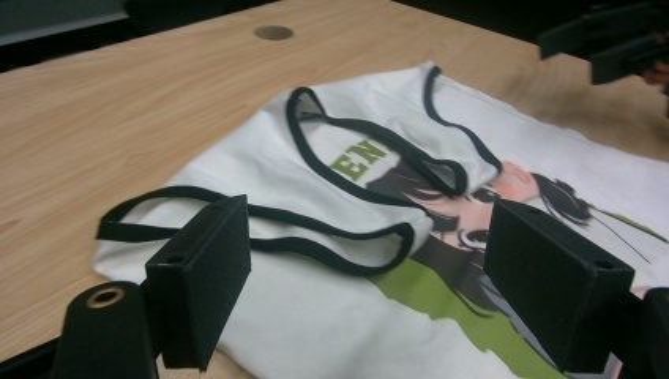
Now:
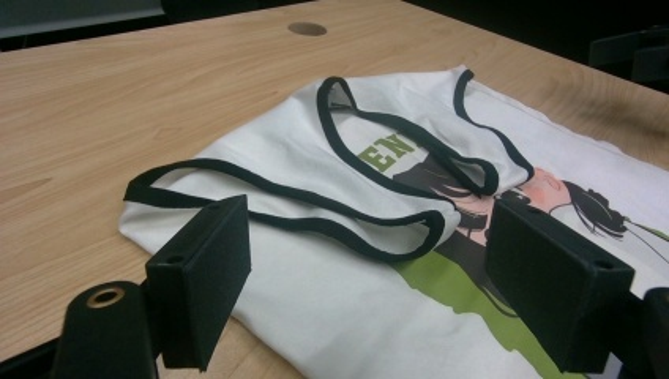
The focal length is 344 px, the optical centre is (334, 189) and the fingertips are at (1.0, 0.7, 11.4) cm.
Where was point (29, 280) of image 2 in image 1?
[4, 331]
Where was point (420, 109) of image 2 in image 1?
[390, 112]
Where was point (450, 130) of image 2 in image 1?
[420, 131]
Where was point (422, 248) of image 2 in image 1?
[396, 259]
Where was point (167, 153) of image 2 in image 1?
[138, 181]
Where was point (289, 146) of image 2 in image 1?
[261, 163]
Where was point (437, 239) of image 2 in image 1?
[409, 248]
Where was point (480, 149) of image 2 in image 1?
[450, 149]
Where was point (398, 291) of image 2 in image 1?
[375, 303]
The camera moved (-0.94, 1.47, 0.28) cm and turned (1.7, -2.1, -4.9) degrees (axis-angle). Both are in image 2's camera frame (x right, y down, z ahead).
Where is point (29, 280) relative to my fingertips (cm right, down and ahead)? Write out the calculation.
In image 1: (4, 331)
Lens distortion: small
Without the rotation = (4, 331) rotated by (-1.7, 2.1, 4.9) degrees = (13, 310)
Shift in y = 310 - 280 = 30 px
Pixels from centre = 310 - 189 = 121 px
Depth = (focal length · move down - pixels from centre · move ahead) / shift = (344 · 1.47 - 121 · 0.28) / 30 = (505.68 - 33.88) / 30 = 471.8 / 30 = 15.7 cm
Right of the camera ≈ -14.1 cm
Down from the camera ≈ 4.2 cm
From the fingertips = (right, down, depth) - fingertips = (-14.1, 4.2, 15.7) - (1.0, 0.7, 11.4) = (-15.1, 3.5, 4.3) cm
Between the fingers? no
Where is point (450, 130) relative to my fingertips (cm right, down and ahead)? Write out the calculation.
In image 1: (420, 131)
Lens distortion: small
Without the rotation = (420, 131) rotated by (-1.7, 2.1, 4.9) degrees = (437, 149)
Shift in y = 149 - 130 = 19 px
Pixels from centre = 149 - 189 = -40 px
Depth = (focal length · move down - pixels from centre · move ahead) / shift = (344 · 1.47 - (-40) · 0.28) / 19 = (505.68 - (-11.2)) / 19 = 516.88 / 19 = 27.2 cm
Right of the camera = (x - centre x) · depth / focal length = (450 - 334) · 27.2 / 344 = 9.2 cm
Down from the camera = (y - centre y) · depth / focal length = (130 - 189) · 27.2 / 344 = -4.7 cm
From the fingertips = (right, down, depth) - fingertips = (9.2, -4.7, 27.2) - (1.0, 0.7, 11.4) = (8.2, -5.4, 15.8) cm
Between the fingers? no
